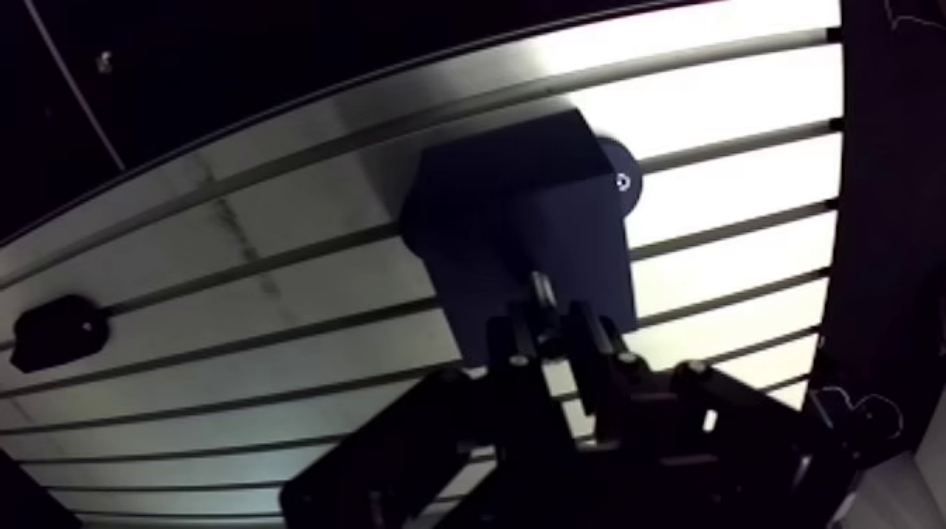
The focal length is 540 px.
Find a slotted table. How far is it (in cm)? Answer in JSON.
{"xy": [282, 225], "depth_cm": 26.9}
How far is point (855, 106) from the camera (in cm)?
115.6
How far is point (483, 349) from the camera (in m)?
0.219
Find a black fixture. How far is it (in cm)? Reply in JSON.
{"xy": [57, 335], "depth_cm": 30.1}
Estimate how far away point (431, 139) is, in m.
0.242
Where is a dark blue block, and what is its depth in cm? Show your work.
Location: (514, 211)
Endpoints: (421, 261), (628, 213)
Span in the image = √((628 − 421)² + (261 − 213)²) = 212 px
True span ≈ 7.6 cm
Depth = focal length × true span / span in the image = 540 × 7.6 / 212 = 19.4 cm
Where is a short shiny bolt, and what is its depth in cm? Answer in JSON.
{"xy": [538, 291], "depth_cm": 18.8}
